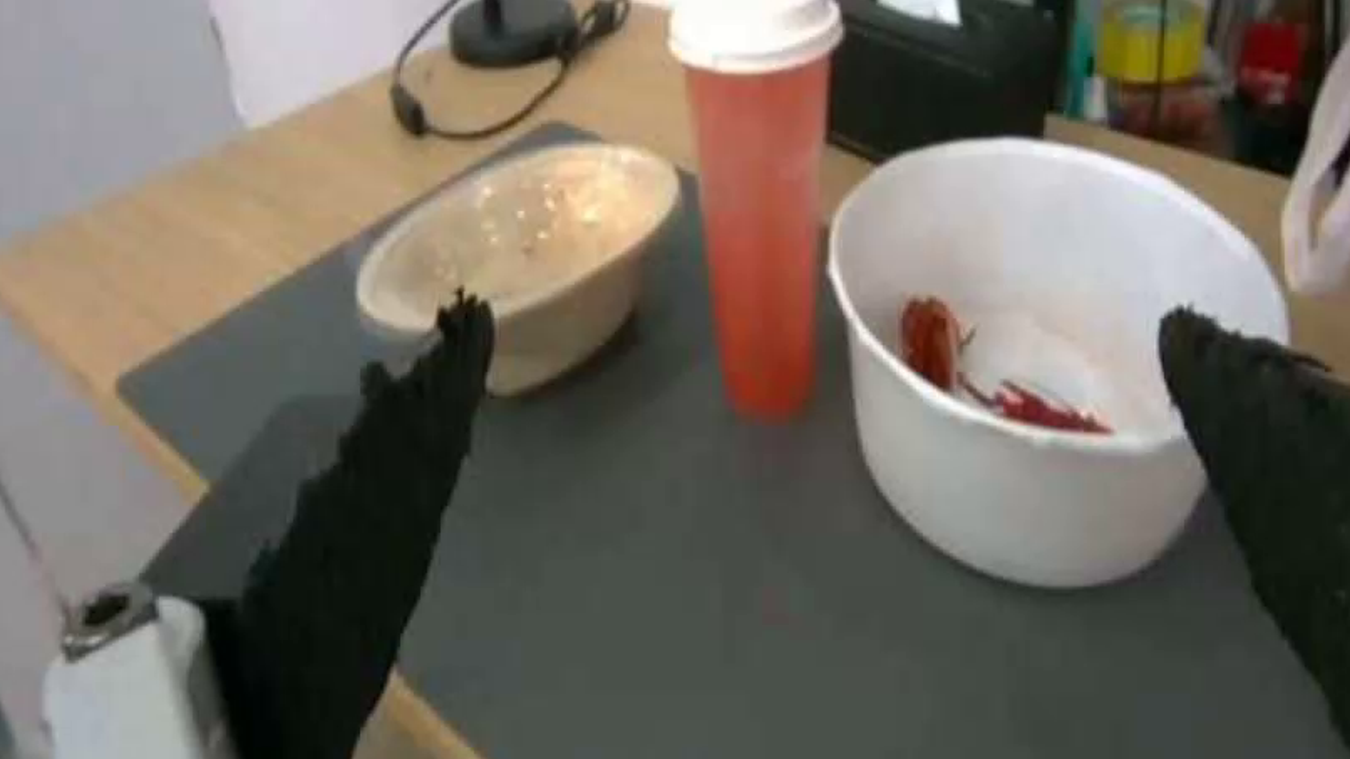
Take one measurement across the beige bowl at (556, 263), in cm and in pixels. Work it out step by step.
Actual span ≈ 14.8 cm
Edges: (436, 196), (633, 307)
Span in the image = √((633 − 436)² + (307 − 196)²) = 226 px
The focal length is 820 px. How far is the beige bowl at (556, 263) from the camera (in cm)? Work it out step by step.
Depth = focal length × actual span ÷ span in the image = 820 × 14.8 ÷ 226 = 53.7 cm
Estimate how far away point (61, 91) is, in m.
1.01
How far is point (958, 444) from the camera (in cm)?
37.1
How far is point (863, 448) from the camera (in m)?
0.47
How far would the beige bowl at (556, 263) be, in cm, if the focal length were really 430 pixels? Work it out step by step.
Depth = focal length × actual span ÷ span in the image = 430 × 14.8 ÷ 226 = 28.2 cm
